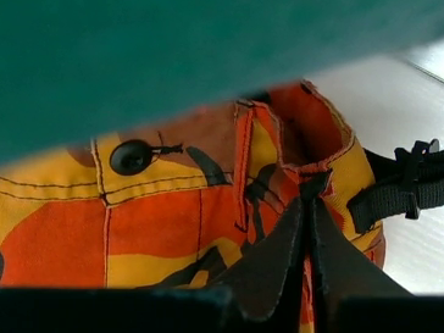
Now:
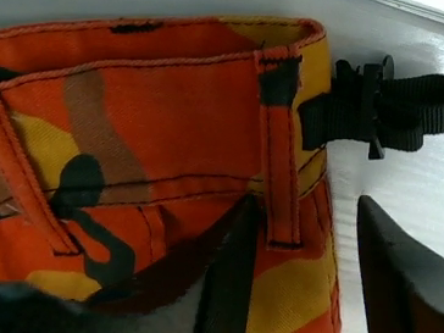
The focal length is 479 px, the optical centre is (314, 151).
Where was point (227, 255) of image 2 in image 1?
on the gripper
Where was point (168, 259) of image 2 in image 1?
on the gripper
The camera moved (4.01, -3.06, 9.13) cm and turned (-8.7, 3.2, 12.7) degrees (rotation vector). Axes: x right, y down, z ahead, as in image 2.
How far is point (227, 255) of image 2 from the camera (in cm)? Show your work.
Same point in image 1: it moves with the camera, so can't triangulate
Depth ≈ 9.9 cm
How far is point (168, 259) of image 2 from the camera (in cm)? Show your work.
Same point in image 1: it moves with the camera, so can't triangulate
Depth ≈ 9.5 cm
